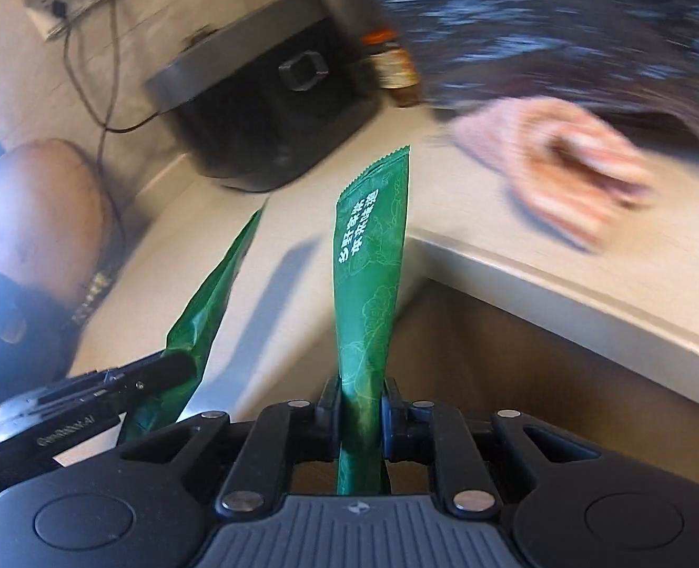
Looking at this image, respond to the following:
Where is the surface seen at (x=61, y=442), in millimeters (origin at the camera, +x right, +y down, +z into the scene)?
(-132, 71, 131)

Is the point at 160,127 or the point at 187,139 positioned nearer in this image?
the point at 187,139

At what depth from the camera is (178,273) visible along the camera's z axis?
19.12 inches

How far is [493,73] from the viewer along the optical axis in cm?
30.8

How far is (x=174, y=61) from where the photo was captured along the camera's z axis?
375 millimetres

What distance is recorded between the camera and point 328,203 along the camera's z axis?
1.388 feet

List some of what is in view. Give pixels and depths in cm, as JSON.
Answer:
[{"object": "jar", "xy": [397, 68], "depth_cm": 46.8}, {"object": "black cooker", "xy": [270, 110], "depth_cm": 42.8}]

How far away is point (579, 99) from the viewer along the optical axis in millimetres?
260

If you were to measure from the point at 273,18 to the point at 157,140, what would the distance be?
0.427 m

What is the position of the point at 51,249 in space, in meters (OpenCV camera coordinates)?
(-0.505, -0.061, 0.518)

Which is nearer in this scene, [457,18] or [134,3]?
[457,18]

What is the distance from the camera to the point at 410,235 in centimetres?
32.3

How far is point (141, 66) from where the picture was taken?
1.970 ft

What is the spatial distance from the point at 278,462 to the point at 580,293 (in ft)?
0.725

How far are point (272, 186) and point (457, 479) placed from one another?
49.0 centimetres

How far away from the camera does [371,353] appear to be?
113 mm

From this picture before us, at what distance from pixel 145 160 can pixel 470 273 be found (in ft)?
2.217

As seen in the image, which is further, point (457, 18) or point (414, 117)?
point (414, 117)
